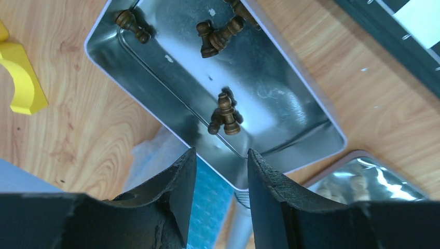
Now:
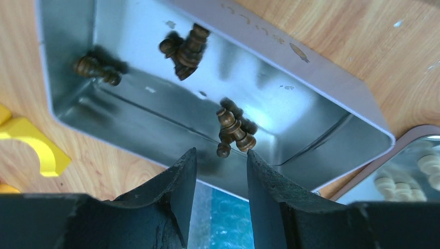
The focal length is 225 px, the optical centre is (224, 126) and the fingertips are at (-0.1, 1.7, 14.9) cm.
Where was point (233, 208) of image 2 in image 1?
[207, 179]
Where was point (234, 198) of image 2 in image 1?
[211, 170]
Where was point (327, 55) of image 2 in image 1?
[314, 76]
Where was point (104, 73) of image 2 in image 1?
[138, 30]
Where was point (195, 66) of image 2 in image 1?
[219, 50]
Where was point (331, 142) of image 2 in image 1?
[295, 146]
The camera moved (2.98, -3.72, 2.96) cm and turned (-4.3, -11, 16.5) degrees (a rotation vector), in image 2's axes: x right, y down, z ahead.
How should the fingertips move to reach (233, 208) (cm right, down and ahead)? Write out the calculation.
Match in image 1: (207, 179)
Lens distortion: small
Without the rotation = (207, 179) rotated by (4.3, 11, -16.5) degrees = (263, 159)
Disparity in y = 159 − 208 = -49 px
Pixels from centre = 159 − 126 = 33 px
Depth = (focal length × move down − pixels from centre × move ahead) ÷ disparity = (225 × (-3.72) − 33 × 2.96) ÷ (-49) = (-837 − 97.68) ÷ (-49) = -934.68 ÷ (-49) = 19.1 cm
Right of the camera = (x − centre x) × depth ÷ focal length = (233 − 224) × 19.1 ÷ 225 = 0.8 cm
Down from the camera = (y − centre y) × depth ÷ focal length = (208 − 126) × 19.1 ÷ 225 = 7.0 cm
From the fingertips = (right, down, depth) − fingertips = (0.8, 7.0, 19.1) − (-0.1, 1.7, 14.9) = (0.9, 5.3, 4.2) cm
Between the fingers? no
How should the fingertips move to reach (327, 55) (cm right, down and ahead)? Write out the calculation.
Match in image 1: (314, 76)
Lens distortion: small
Without the rotation = (314, 76) rotated by (4.3, 11, -16.5) degrees = (348, 19)
Disparity in y = 19 − 55 = -36 px
Pixels from centre = 19 − 126 = -107 px
Depth = (focal length × move down − pixels from centre × move ahead) ÷ disparity = (225 × (-3.72) − (-107) × 2.96) ÷ (-36) = (-837 − (-316.72)) ÷ (-36) = -520.28 ÷ (-36) = 14.5 cm
Right of the camera = (x − centre x) × depth ÷ focal length = (327 − 224) × 14.5 ÷ 225 = 6.6 cm
Down from the camera = (y − centre y) × depth ÷ focal length = (55 − 126) × 14.5 ÷ 225 = -4.6 cm
From the fingertips = (right, down, depth) − fingertips = (6.6, -4.6, 14.5) − (-0.1, 1.7, 14.9) = (6.7, -6.3, -0.4) cm
Between the fingers? no
